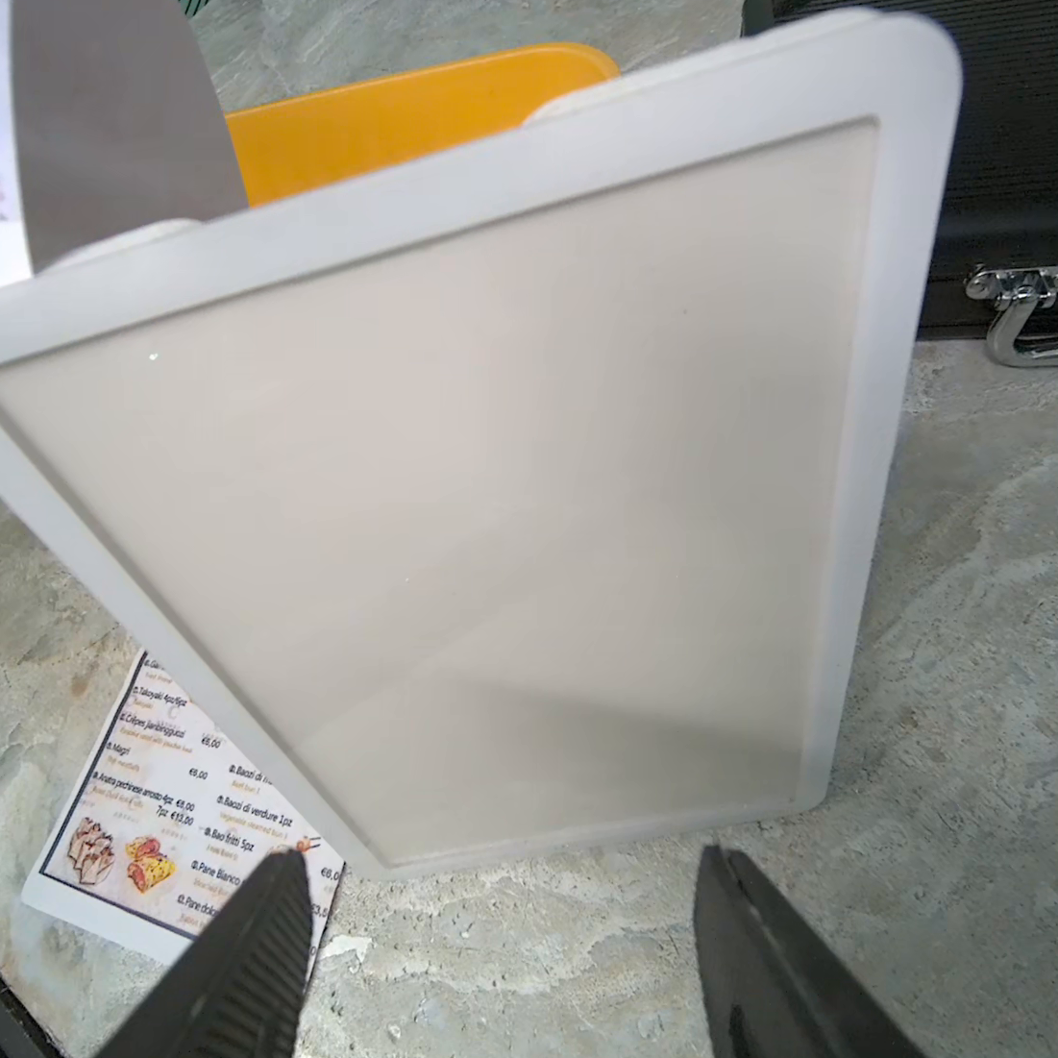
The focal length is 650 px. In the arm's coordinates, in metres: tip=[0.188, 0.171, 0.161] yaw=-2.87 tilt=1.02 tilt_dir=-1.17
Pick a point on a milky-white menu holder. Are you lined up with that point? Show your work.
Milky-white menu holder: pixel (448, 439)
Going straight down, the gripper lands at: (576, 921)
Gap right in the picture: about -0.005 m
Gap up in the picture: about 0.068 m
Picture right, in the arm's axes = (cos(yaw), sin(yaw)) = (cos(-2.87), sin(-2.87)) = (-0.963, -0.268)
Picture up, in the arm's axes = (-sin(yaw), cos(yaw)) = (0.268, -0.963)
Move = gap right * picture right + gap up * picture up = -0.005 * (-0.963, -0.268) + 0.068 * (0.268, -0.963) = (0.023, -0.064) m
New position = tip + move = (0.188, 0.171) + (0.023, -0.064) = (0.211, 0.107) m
Distance to move = sqrt(0.023^2 + (-0.064)^2) = 0.068 m
Lined up (within 0.02 m)? 0.068 >= 0.02, so no
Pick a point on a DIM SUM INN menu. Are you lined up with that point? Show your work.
DIM SUM INN menu: pixel (173, 820)
Going straight down, the gripper lands at: (576, 921)
Gap right in the picture: about -0.167 m
Gap up in the picture: about 0.034 m
Picture right, in the arm's axes = (cos(yaw), sin(yaw)) = (cos(-2.87), sin(-2.87)) = (-0.963, -0.268)
Picture up, in the arm's axes = (-sin(yaw), cos(yaw)) = (0.268, -0.963)
Move = gap right * picture right + gap up * picture up = -0.167 * (-0.963, -0.268) + 0.034 * (0.268, -0.963) = (0.170, 0.012) m
New position = tip + move = (0.188, 0.171) + (0.170, 0.012) = (0.358, 0.183) m
Distance to move = sqrt(0.170^2 + 0.012^2) = 0.170 m
Lined up (within 0.02 m)? 0.170 >= 0.02, so no
